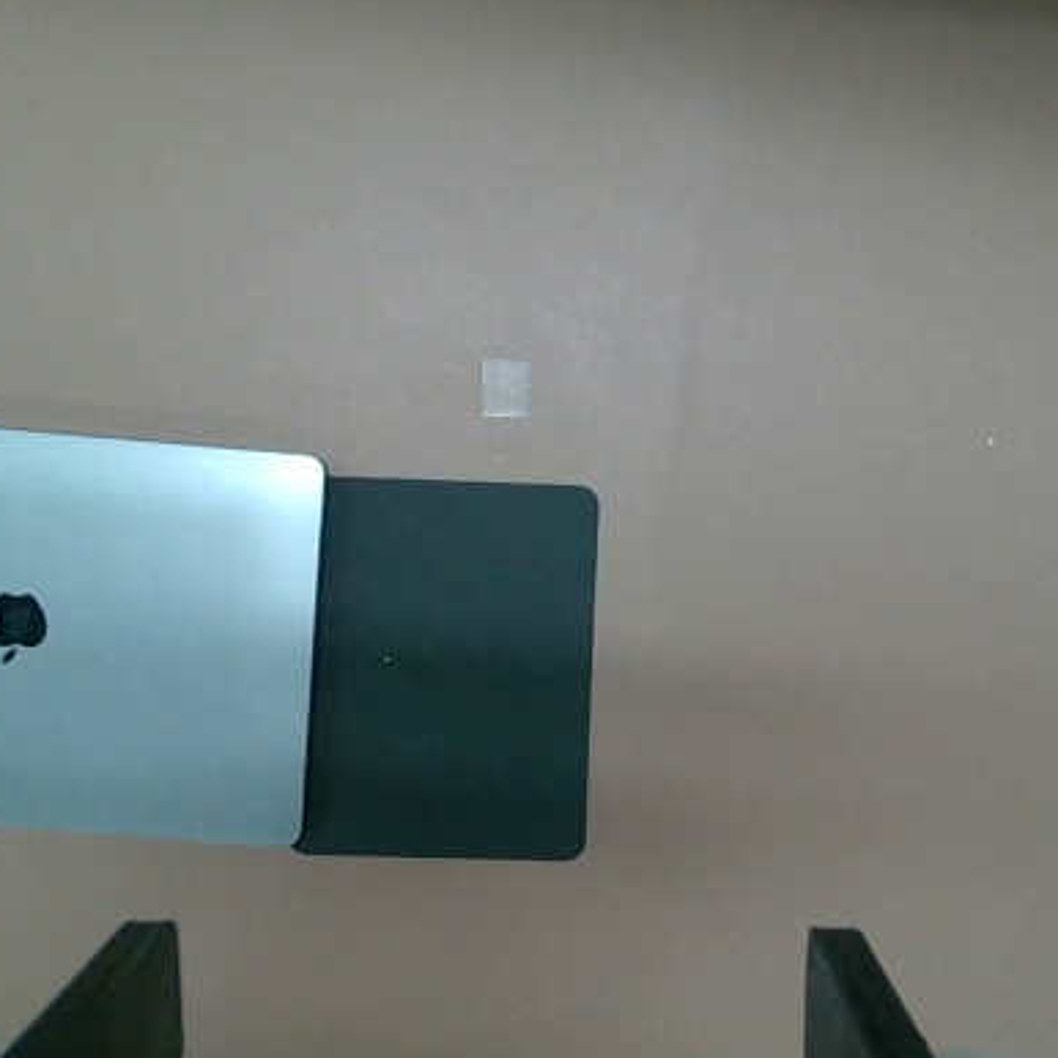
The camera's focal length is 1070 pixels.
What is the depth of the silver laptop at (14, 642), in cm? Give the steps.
Actual size ≈ 20.6 cm
Edges: (2, 822), (30, 434)
Size in pixels = √((30 − 2)² + (822 − 434)²) = 389 px
Distance = focal length × actual size ÷ size in pixels = 1070 × 20.6 ÷ 389 = 56.7 cm
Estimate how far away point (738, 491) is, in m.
0.576
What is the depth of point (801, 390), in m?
0.574
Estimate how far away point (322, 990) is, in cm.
58.8
